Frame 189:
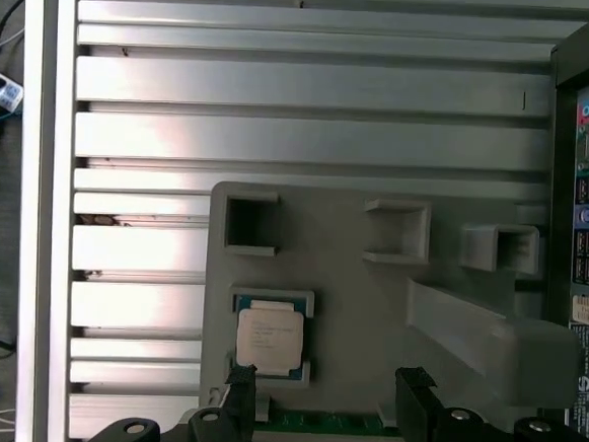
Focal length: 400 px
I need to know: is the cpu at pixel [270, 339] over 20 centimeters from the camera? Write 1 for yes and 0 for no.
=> 1
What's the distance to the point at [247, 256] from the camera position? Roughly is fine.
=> About 28 centimeters.
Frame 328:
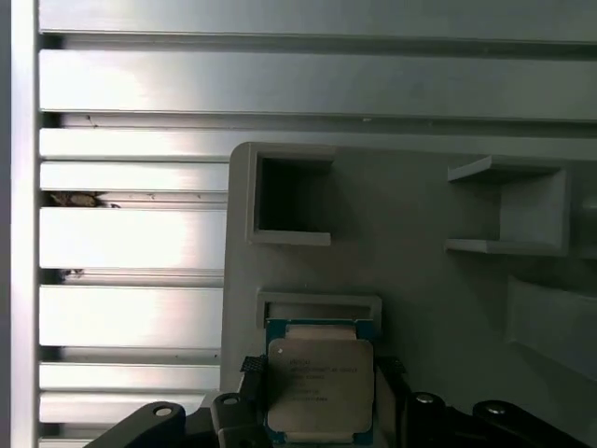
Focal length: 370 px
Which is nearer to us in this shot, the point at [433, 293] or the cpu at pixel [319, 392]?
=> The cpu at pixel [319, 392], I think.
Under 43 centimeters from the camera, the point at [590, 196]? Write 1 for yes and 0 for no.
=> 1
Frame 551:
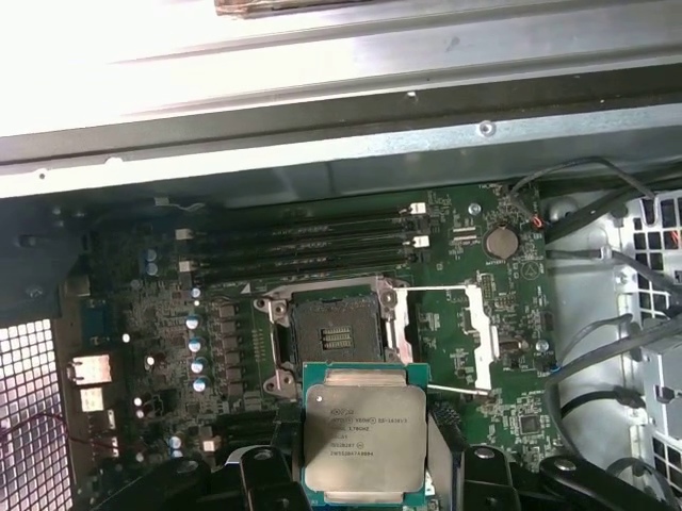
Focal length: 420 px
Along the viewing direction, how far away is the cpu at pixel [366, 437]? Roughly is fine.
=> Depth: 15 centimeters.
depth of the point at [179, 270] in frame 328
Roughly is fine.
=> The depth is 19 centimeters.
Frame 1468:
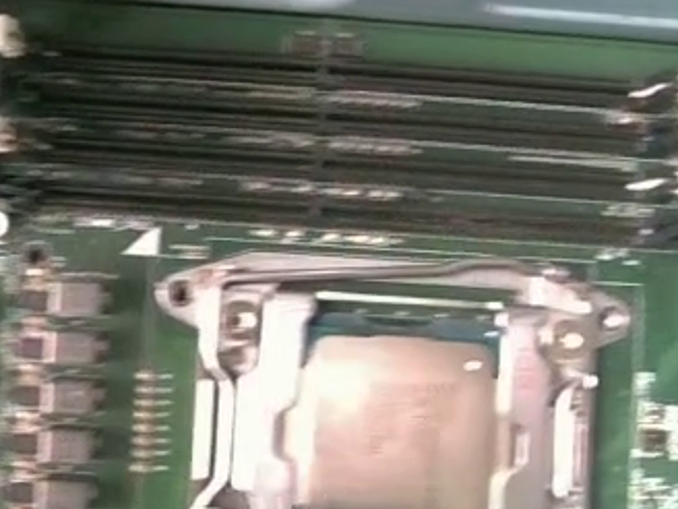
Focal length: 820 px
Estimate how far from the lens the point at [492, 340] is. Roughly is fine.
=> Looks like 18 centimeters.
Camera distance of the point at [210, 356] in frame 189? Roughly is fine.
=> Around 27 centimeters.
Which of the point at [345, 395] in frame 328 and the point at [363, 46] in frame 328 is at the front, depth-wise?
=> Going with the point at [345, 395] in frame 328.
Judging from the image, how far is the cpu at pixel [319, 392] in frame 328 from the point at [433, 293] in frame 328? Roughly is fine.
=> About 8 centimeters.
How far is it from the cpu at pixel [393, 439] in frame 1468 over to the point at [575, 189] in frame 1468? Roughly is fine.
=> My estimate is 7 centimeters.
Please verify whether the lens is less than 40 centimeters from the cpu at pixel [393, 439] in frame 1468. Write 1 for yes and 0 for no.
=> 1
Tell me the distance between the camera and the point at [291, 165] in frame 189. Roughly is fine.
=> 28 centimeters.
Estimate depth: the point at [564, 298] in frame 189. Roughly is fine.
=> Around 27 centimeters.
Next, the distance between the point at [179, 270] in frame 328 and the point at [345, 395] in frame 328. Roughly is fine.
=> roughly 10 centimeters
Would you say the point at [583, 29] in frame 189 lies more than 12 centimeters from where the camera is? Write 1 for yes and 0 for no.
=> 1
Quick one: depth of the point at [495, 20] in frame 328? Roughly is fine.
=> The depth is 18 centimeters.
